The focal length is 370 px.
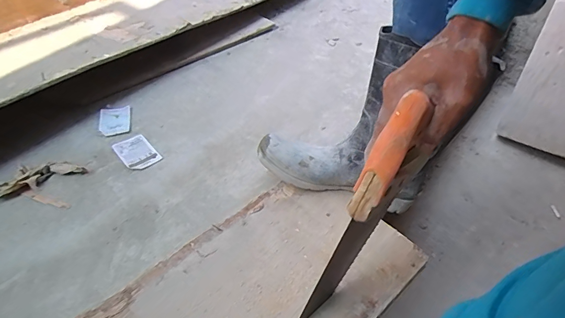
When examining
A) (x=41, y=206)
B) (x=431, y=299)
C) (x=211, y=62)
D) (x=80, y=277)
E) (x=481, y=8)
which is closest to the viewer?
(x=481, y=8)

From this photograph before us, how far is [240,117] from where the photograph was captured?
0.767 metres

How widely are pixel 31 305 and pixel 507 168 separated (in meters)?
1.092

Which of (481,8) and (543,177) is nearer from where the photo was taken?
(481,8)

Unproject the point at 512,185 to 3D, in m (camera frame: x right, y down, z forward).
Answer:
(0.604, 0.069, 0.984)

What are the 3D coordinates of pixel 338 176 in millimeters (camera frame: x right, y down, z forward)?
(83, 26, 561)

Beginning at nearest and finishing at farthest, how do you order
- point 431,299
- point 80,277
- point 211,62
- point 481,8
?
point 481,8, point 80,277, point 431,299, point 211,62

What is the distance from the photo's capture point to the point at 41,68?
0.726m

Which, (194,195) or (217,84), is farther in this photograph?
(217,84)

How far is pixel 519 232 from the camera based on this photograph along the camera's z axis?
87.6 centimetres

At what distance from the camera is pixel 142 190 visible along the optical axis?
63.0cm

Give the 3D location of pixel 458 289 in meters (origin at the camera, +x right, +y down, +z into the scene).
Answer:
(0.376, 0.280, 0.802)

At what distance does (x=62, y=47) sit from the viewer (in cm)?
78.5

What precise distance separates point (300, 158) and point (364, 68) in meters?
0.420

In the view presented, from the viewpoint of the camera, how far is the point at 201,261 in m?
0.510

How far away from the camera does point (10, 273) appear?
514mm

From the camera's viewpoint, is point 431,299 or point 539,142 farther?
point 539,142

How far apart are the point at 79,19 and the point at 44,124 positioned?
12.92 inches

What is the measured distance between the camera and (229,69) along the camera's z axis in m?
0.908

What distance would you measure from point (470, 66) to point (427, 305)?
640mm

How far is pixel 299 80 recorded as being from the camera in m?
0.862

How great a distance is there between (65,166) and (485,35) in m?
0.650

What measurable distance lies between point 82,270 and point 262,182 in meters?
0.295
